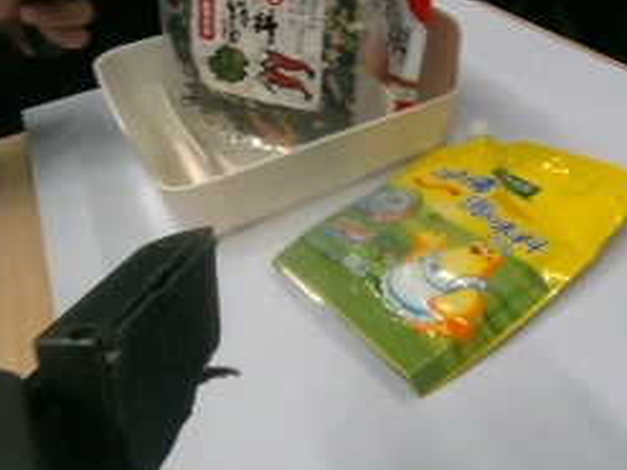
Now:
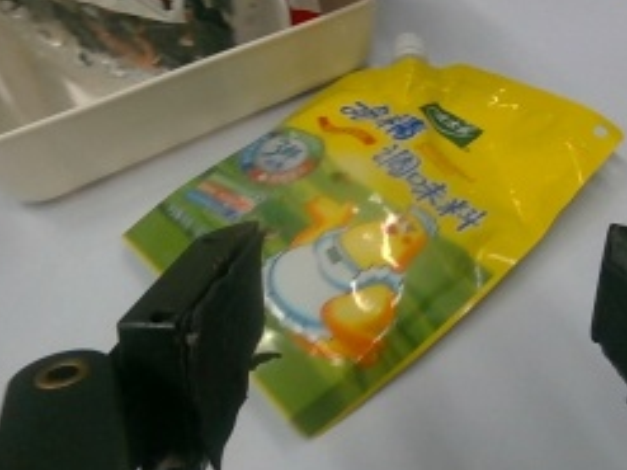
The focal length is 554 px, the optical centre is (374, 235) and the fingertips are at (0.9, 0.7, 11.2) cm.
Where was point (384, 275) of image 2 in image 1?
[473, 282]
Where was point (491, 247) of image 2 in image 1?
[552, 266]
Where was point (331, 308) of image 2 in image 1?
[435, 303]
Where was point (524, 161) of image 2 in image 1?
[574, 208]
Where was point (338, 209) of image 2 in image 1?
[436, 238]
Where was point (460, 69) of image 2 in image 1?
[521, 145]
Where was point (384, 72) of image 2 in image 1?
[461, 147]
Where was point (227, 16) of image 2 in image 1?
[350, 105]
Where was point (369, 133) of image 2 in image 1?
[454, 188]
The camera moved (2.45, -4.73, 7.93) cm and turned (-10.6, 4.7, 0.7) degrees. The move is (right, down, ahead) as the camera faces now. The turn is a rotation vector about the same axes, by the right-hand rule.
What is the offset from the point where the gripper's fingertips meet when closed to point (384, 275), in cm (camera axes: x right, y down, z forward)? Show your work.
In image 1: (473, 282)
Lens distortion: small
Corrected for the turn = (473, 282) rotated by (10.6, -4.7, -0.7) degrees = (427, 178)
Parallax in y = 178 − 275 = -97 px
Pixels from centre = 178 − 235 = -57 px
Depth = (focal length × move down − pixels from centre × move ahead) ÷ parallax = (554 × (-4.73) − (-57) × 7.93) ÷ (-97) = (-2620.42 − (-452.01)) ÷ (-97) = -2168.41 ÷ (-97) = 22.4 cm
Right of the camera = (x − centre x) × depth ÷ focal length = (384 − 374) × 22.4 ÷ 554 = 0.4 cm
Down from the camera = (y − centre y) × depth ÷ focal length = (275 − 235) × 22.4 ÷ 554 = 1.6 cm
From the fingertips = (right, down, depth) − fingertips = (0.4, 1.6, 22.4) − (0.9, 0.7, 11.2) = (-0.5, 0.9, 11.2) cm
Between the fingers? no
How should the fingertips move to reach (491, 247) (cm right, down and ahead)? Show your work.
In image 1: (552, 266)
Lens distortion: small
Corrected for the turn = (552, 266) rotated by (10.6, -4.7, -0.7) degrees = (504, 162)
Parallax in y = 162 − 247 = -85 px
Pixels from centre = 162 − 235 = -73 px
Depth = (focal length × move down − pixels from centre × move ahead) ÷ parallax = (554 × (-4.73) − (-73) × 7.93) ÷ (-85) = (-2620.42 − (-578.89)) ÷ (-85) = -2041.53 ÷ (-85) = 24.0 cm
Right of the camera = (x − centre x) × depth ÷ focal length = (491 − 374) × 24.0 ÷ 554 = 5.1 cm
Down from the camera = (y − centre y) × depth ÷ focal length = (247 − 235) × 24.0 ÷ 554 = 0.5 cm
From the fingertips = (right, down, depth) − fingertips = (5.1, 0.5, 24.0) − (0.9, 0.7, 11.2) = (4.2, -0.2, 12.8) cm
Between the fingers? no
